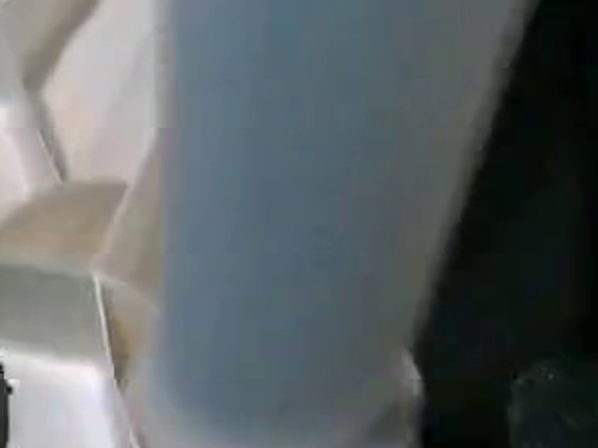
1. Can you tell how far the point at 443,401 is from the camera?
approx. 0.18 m
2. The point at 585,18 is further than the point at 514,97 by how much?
approx. 0.07 m
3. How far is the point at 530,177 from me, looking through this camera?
approx. 0.26 m
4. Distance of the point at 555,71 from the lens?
approx. 0.33 m
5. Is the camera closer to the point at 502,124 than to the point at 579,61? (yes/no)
yes
